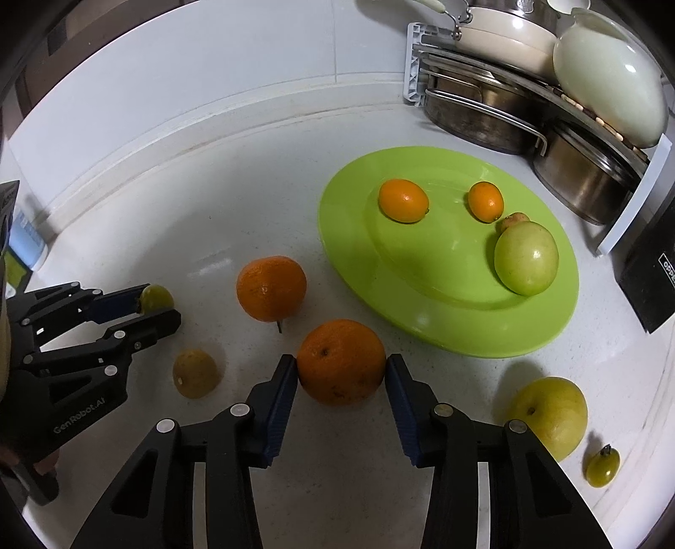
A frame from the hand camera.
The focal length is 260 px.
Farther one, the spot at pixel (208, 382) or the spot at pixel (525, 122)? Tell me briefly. The spot at pixel (525, 122) is deeper.
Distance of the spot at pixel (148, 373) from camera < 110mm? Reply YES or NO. NO
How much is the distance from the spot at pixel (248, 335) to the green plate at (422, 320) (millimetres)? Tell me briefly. ~102mm
